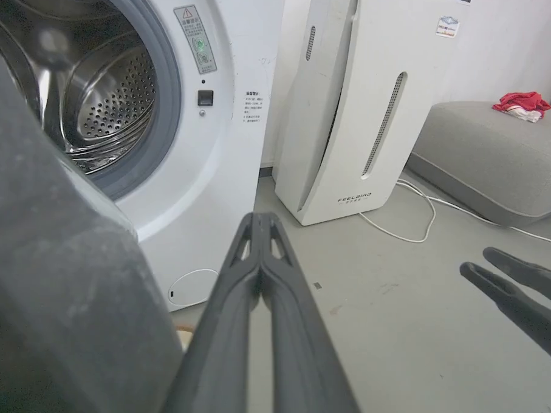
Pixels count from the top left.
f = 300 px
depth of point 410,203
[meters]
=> 1.204 m from the camera.
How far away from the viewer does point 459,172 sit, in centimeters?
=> I'd say 116.0 cm.
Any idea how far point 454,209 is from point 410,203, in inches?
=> ~7.2 in
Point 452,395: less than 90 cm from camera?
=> Yes.
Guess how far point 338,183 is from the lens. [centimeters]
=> Estimated at 88.1 cm.
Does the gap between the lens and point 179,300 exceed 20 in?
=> Yes.
